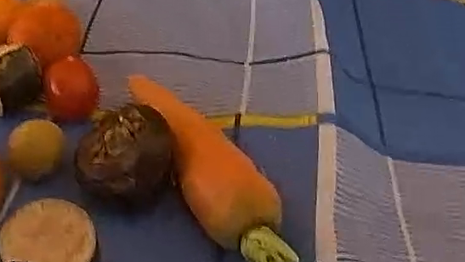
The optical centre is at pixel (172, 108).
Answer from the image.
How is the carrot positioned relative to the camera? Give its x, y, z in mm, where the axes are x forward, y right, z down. (184, 27, 27)
